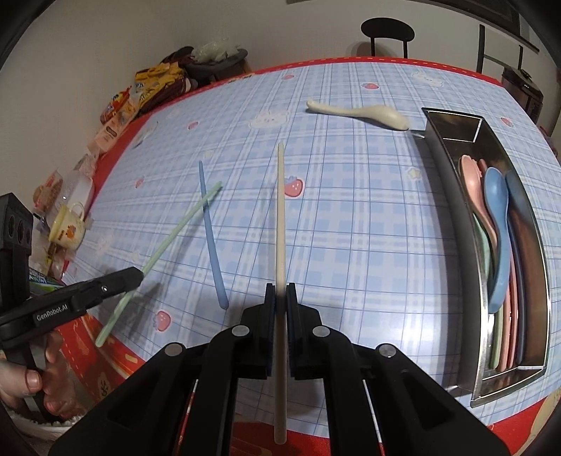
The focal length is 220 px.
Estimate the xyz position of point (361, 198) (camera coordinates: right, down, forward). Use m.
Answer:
(0.078, -0.029, 0.198)

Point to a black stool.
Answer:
(387,31)

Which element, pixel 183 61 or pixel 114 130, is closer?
pixel 114 130

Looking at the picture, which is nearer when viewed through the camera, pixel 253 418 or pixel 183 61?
pixel 253 418

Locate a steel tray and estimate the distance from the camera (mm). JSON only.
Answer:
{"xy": [453, 196], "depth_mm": 152}

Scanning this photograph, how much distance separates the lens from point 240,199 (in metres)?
0.244

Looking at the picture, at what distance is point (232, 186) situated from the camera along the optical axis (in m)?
0.258

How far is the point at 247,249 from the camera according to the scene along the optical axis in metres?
0.209

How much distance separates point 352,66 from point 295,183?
1.123 feet

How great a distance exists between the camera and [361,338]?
5.56 inches

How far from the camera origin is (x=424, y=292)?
0.140 metres

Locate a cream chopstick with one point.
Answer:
[280,210]

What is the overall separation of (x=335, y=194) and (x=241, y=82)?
419 millimetres

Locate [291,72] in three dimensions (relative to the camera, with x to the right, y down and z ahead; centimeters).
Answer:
(2.5, -34.5, 39.0)

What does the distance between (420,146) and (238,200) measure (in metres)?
0.226

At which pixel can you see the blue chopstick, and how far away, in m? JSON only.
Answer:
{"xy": [209, 231], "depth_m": 0.236}

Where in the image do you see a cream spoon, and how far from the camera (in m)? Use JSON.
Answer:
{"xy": [361, 113], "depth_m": 0.243}

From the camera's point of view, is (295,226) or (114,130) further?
(114,130)

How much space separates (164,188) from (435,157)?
1.246ft

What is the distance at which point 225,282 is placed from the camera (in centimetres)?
20.0

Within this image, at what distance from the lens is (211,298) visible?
0.195 metres

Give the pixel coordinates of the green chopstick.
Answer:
[178,228]

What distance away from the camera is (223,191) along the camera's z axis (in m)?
0.260
